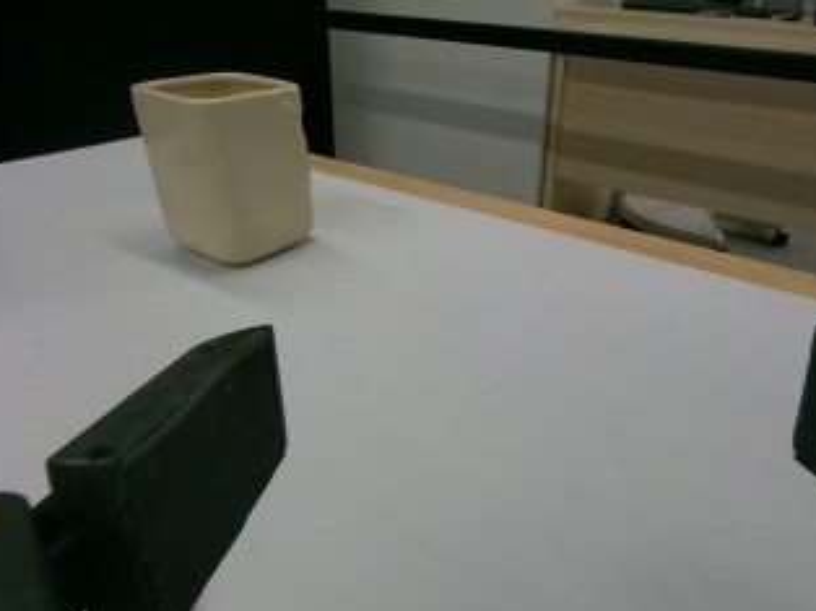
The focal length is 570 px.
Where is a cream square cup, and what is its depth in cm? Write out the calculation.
Position in the image: (222, 128)
Opposite edges: (154, 178), (308, 155)
Span in the image = √((308 − 154)² + (178 − 155)²) = 156 px
Physical span ≈ 9.7 cm
Depth = focal length × physical span ÷ span in the image = 570 × 9.7 ÷ 156 = 35.4 cm
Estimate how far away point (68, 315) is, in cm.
31.3
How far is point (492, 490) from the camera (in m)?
0.22
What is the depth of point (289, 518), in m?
0.20
